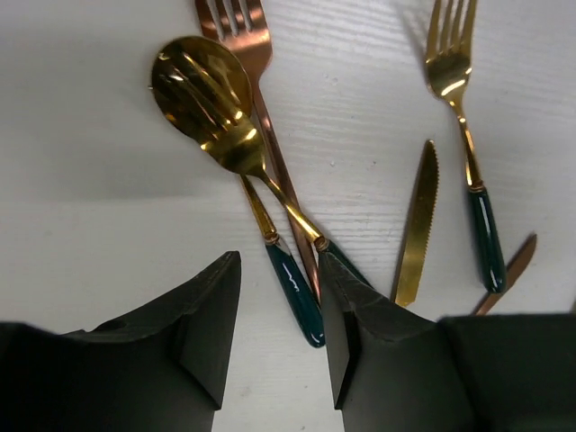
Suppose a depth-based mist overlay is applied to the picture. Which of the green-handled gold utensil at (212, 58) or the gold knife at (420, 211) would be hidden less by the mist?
the green-handled gold utensil

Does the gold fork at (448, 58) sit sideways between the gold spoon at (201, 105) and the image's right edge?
yes

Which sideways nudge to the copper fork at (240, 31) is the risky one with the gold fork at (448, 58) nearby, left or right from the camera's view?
right

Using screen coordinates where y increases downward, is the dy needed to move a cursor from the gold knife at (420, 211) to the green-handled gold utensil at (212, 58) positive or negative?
negative

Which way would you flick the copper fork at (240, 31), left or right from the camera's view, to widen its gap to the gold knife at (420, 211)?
left

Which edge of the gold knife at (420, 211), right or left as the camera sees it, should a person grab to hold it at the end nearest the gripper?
left

